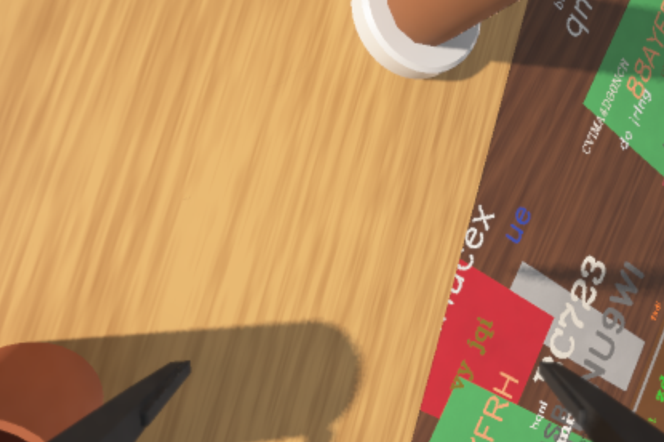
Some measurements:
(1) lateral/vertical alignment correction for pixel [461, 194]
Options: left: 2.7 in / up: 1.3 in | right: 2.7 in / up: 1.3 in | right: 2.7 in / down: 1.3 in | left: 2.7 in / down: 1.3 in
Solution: right: 2.7 in / up: 1.3 in
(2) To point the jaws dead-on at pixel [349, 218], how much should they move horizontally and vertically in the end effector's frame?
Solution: left: 0.5 in / up: 0.8 in
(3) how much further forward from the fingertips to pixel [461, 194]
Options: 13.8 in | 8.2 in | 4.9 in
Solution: 8.2 in
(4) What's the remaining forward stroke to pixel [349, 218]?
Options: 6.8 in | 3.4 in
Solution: 6.8 in
